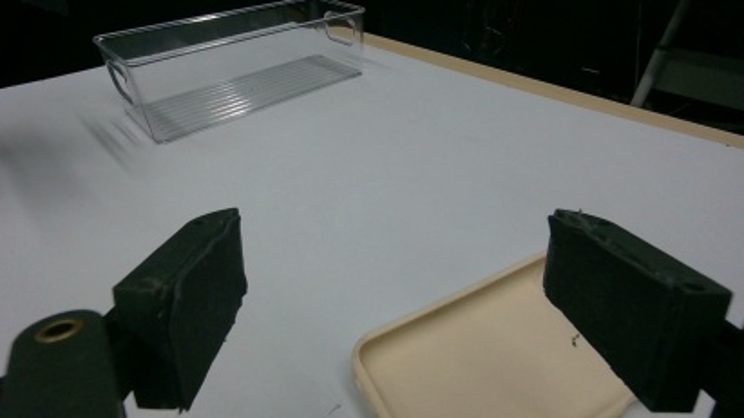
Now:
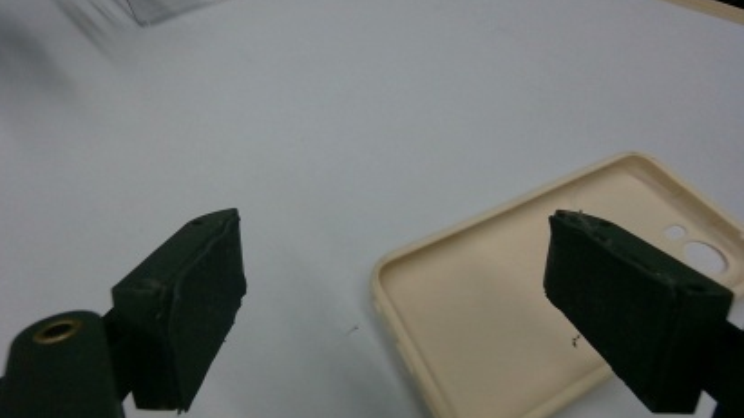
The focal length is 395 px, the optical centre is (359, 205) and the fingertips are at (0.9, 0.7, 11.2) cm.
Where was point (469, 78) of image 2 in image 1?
[444, 177]
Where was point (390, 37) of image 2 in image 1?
[374, 145]
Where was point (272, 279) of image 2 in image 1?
[253, 351]
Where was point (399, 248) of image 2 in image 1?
[378, 328]
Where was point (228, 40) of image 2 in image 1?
[234, 152]
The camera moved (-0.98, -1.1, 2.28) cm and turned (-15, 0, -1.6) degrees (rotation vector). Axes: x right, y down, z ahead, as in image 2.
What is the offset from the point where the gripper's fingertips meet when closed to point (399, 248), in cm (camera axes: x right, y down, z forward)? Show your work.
In image 1: (378, 328)
Lens distortion: small
Corrected for the turn = (378, 328) rotated by (15, 0, 1.6) degrees = (375, 221)
Disparity in y = 221 - 248 = -27 px
Pixels from centre = 221 - 205 = 16 px
Depth = (focal length · move down - pixels from centre · move ahead) / disparity = (395 · (-1.1) - 16 · 2.28) / (-27) = (-434.5 - 36.48) / (-27) = -470.98 / (-27) = 17.4 cm
Right of the camera = (x - centre x) · depth / focal length = (399 - 359) · 17.4 / 395 = 1.8 cm
Down from the camera = (y - centre y) · depth / focal length = (248 - 205) · 17.4 / 395 = 1.9 cm
From the fingertips = (right, down, depth) - fingertips = (1.8, 1.9, 17.4) - (0.9, 0.7, 11.2) = (0.9, 1.2, 6.2) cm
Would the fingertips close on that exact spot? no
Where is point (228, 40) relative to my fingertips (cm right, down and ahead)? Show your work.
In image 1: (234, 152)
Lens distortion: small
Corrected for the turn = (234, 152) rotated by (15, 0, 1.6) degrees = (228, 36)
Disparity in y = 36 - 40 = -4 px, too small to triangulate
Depth ≈ 28.9 cm
Right of the camera = (x - centre x) · depth / focal length = (228 - 359) · 28.9 / 395 = -9.6 cm
Down from the camera = (y - centre y) · depth / focal length = (40 - 205) · 28.9 / 395 = -12.1 cm
From the fingertips = (right, down, depth) - fingertips = (-9.6, -12.1, 28.9) - (0.9, 0.7, 11.2) = (-10.5, -12.8, 17.7) cm
Would the fingertips close on that exact spot? no
